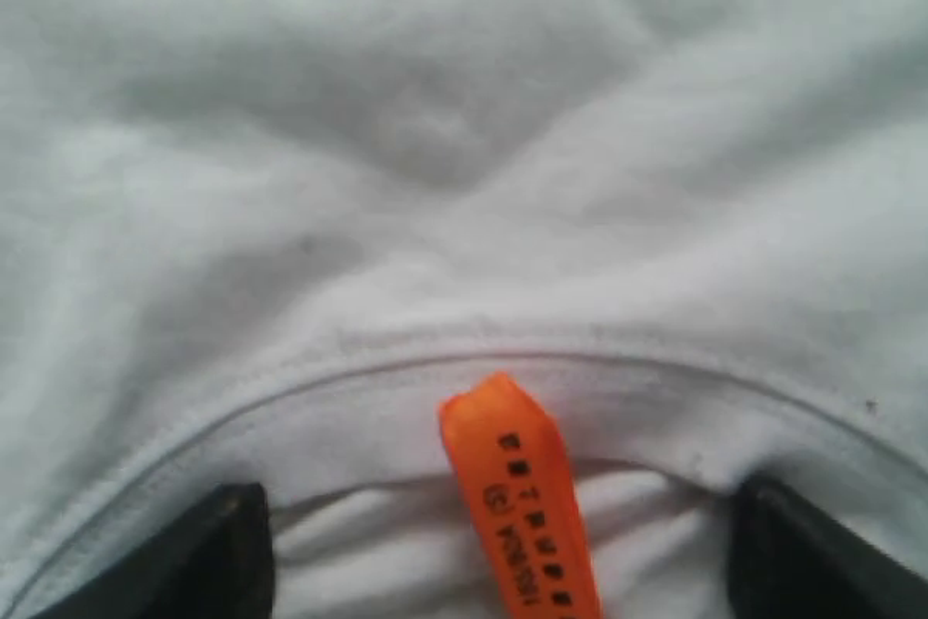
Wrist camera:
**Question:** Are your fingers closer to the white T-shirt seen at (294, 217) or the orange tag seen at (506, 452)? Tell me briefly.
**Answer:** The orange tag.

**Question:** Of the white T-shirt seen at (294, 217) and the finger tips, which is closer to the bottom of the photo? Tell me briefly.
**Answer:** The finger tips are nearer the bottom of the photo than the white T-shirt seen at (294, 217).

